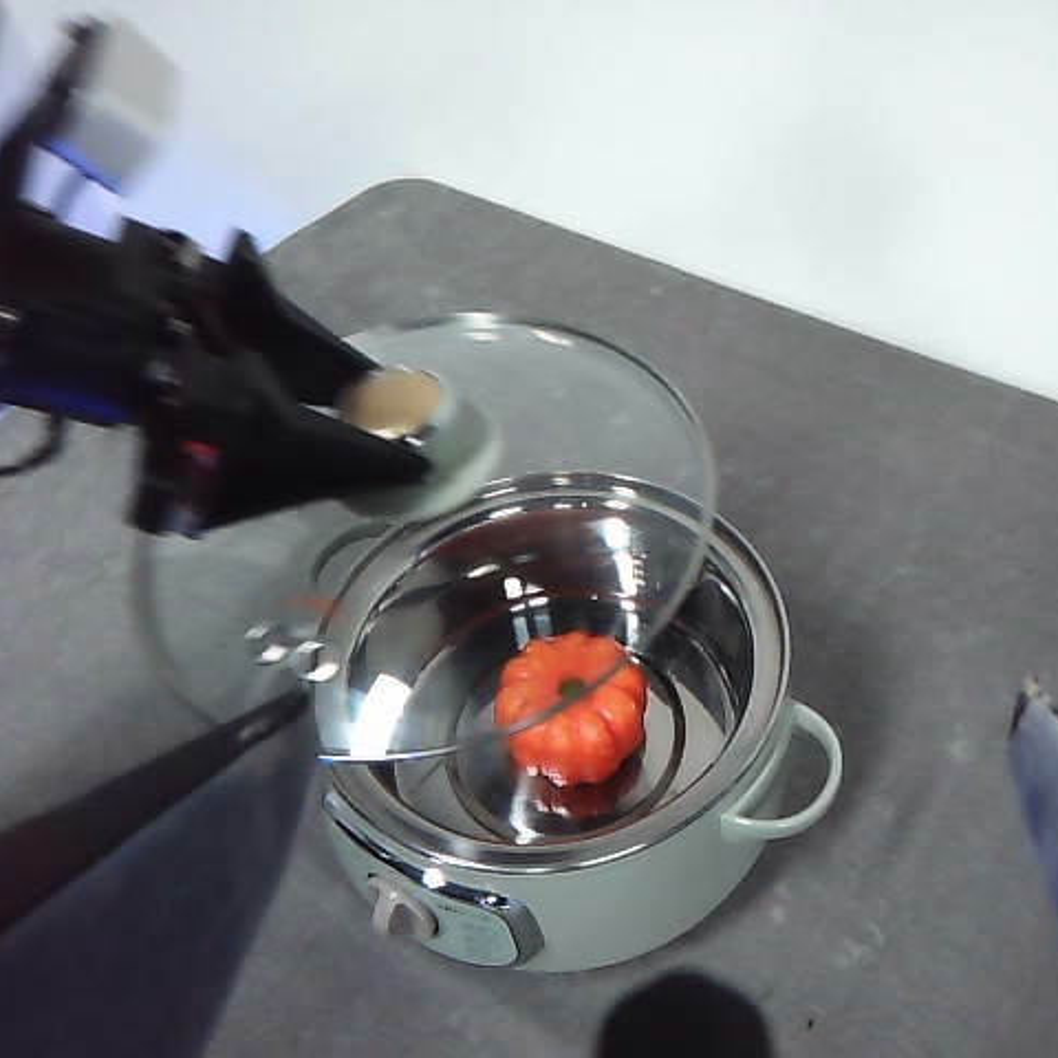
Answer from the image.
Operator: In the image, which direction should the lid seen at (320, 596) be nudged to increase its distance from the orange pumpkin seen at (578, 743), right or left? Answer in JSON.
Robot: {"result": "left"}
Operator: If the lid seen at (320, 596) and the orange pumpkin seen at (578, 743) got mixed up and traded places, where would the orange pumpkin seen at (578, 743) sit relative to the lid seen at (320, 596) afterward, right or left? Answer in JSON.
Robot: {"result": "left"}
